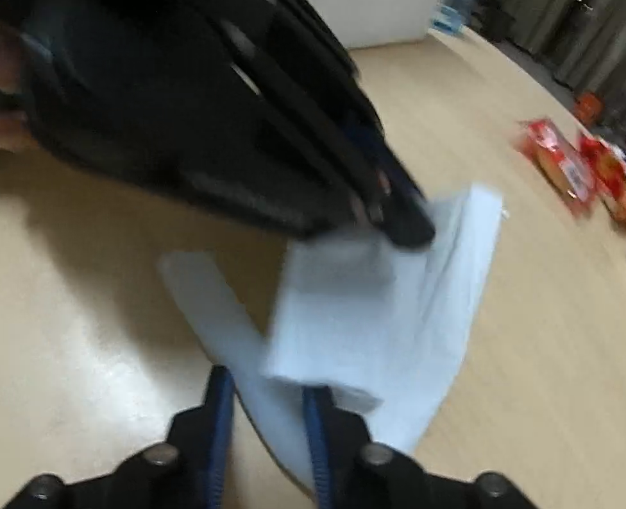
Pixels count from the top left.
Prompt: The tissue at (381, 303) is how far from the camera, in centimetres? Leave out the unit.
Response: 12.7

Prompt: Find the distance between the spot at (214, 303) and the camera. In centimetres, please. Leave out the unit.
Response: 12.5

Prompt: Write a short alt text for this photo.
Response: A black gripper reaches over a folded, pale sheet on a light wooden table, with the tips of another gripper at the bottom edge.

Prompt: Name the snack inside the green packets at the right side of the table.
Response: The packets are red, not green.

Prompt: is the camera less than 6 cm away from point (439, 471)
Response: No

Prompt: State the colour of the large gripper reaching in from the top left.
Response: The large gripper is black.

